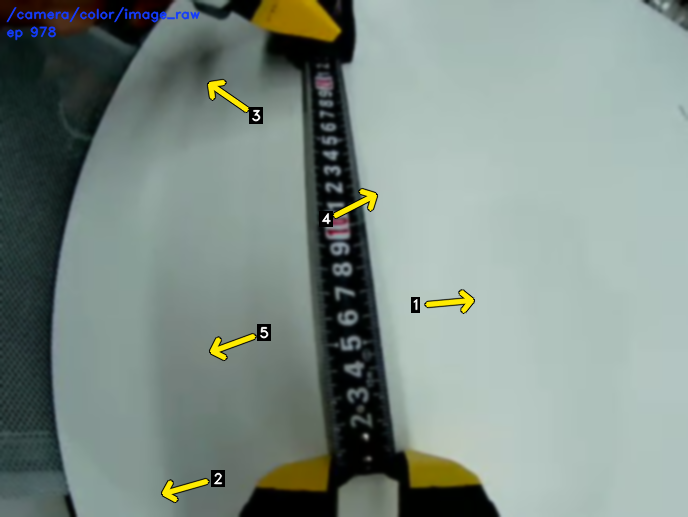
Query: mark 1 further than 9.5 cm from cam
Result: yes
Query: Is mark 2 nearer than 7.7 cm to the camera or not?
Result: no
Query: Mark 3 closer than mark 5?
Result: no
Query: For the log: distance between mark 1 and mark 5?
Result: about 11.8 cm
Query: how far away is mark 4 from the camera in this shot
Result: about 15.4 cm
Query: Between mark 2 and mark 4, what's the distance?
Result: about 18.3 cm
